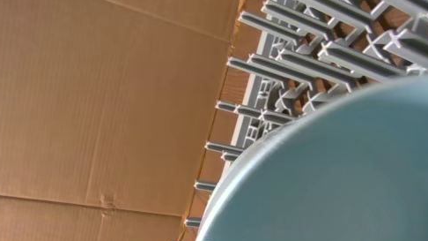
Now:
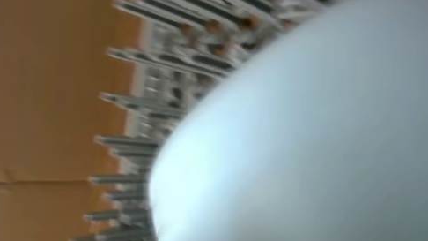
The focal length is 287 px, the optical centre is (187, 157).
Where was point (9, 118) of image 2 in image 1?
[118, 154]
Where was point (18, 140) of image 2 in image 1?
[122, 173]
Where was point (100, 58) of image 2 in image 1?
[201, 104]
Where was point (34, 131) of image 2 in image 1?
[137, 166]
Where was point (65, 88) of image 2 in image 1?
[167, 130]
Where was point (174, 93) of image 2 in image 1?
hidden
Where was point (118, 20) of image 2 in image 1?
[220, 69]
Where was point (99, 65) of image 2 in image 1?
[199, 110]
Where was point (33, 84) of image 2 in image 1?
[141, 125]
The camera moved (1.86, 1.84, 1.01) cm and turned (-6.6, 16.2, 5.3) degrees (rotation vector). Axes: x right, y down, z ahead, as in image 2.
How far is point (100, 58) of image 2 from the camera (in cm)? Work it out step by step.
In image 1: (201, 104)
Lens distortion: small
Without the rotation = (201, 104) rotated by (6.6, -16.2, -5.3) degrees = (111, 69)
Parallax in x = 111 − 100 = 11 px
Pixels from centre = 111 − 187 = -76 px
Depth = (focal length × move right − pixels from centre × move ahead) ÷ parallax = (287 × 1.86 − (-76) × 1.01) ÷ 11 = (533.82 − (-76.76)) ÷ 11 = 610.58 ÷ 11 = 55.5 cm
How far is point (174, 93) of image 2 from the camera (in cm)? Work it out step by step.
In image 1: hidden, so can't triangulate
Depth ≈ 36.6 cm
